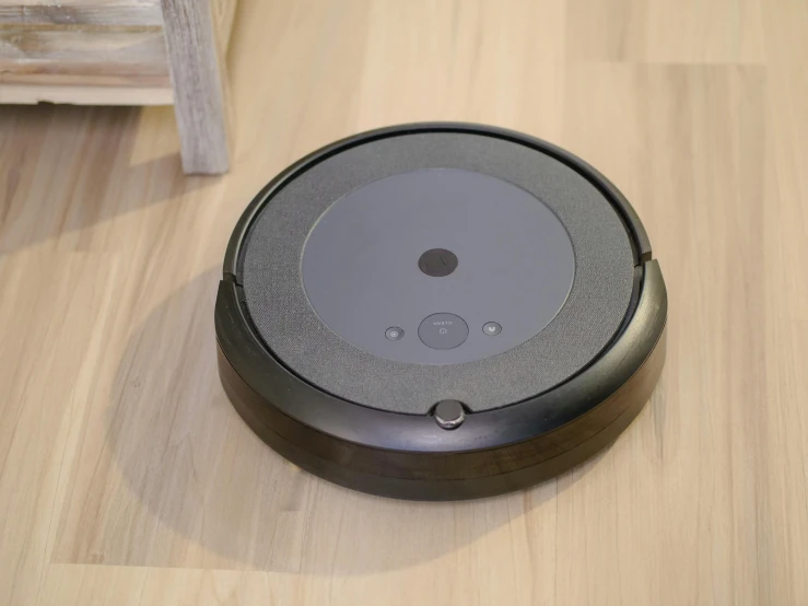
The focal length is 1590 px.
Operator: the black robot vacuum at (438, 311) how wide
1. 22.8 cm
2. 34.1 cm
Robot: 2. 34.1 cm
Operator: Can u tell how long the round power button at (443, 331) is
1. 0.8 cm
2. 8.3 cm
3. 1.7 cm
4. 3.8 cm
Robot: 4. 3.8 cm
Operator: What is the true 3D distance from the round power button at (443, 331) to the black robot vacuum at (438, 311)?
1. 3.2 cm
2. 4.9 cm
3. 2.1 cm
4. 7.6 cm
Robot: 3. 2.1 cm
